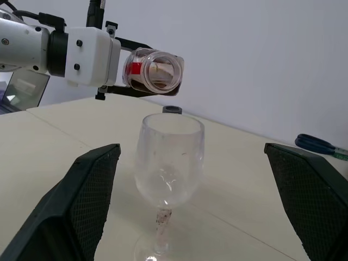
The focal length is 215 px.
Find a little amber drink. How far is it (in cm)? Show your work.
Pixel: (142, 85)
Opposite edges: (124, 64), (181, 78)
Size in the image = sqrt((181 - 124)^2 + (78 - 64)^2) = 59 px
Physical size: about 5.9 cm
Distance from the camera = focal length * physical size / size in the image = 215 * 5.9 / 59 = 21.5 cm
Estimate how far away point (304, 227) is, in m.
0.07
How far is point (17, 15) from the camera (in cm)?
20.3
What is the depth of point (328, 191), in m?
0.06
